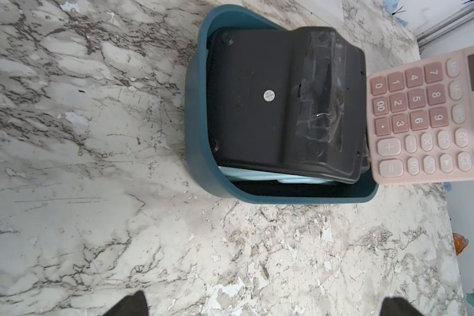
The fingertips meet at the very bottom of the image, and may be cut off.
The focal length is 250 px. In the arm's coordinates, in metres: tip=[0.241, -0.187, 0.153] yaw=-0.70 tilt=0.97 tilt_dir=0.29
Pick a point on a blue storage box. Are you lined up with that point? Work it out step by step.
Blue storage box: at (230, 16)
Spot straight below the gripper: (151, 277)
Error right in the image ≈ 0.023 m
Error up in the image ≈ 0.200 m
Image right, in the arm's axes = (cos(yaw), sin(yaw)) = (cos(-0.70), sin(-0.70)) = (0.765, -0.644)
Image up, in the arm's axes = (-sin(yaw), cos(yaw)) = (0.644, 0.765)
Move = error right × image right + error up × image up = 0.023 × (0.765, -0.644) + 0.200 × (0.644, 0.765) = (0.146, 0.138) m
Target = tip + move = (0.241, -0.187) + (0.146, 0.138) = (0.387, -0.049) m
Length of the move = √(0.146² + 0.138²) = 0.201 m
Lined up (within 0.02 m)? 0.201 ≥ 0.02, so no
